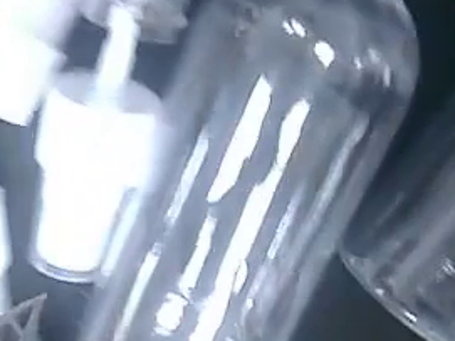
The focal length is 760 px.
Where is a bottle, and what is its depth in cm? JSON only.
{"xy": [294, 83], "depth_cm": 13.6}
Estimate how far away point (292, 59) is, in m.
0.14
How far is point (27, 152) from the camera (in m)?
0.18
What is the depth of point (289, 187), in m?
0.14
